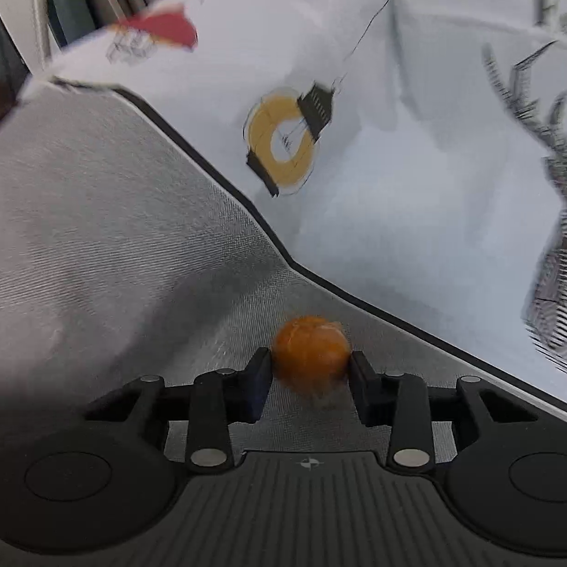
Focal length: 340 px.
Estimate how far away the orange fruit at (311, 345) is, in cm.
14.4
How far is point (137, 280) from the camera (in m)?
0.147
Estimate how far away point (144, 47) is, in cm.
15.8
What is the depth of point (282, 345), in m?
0.137
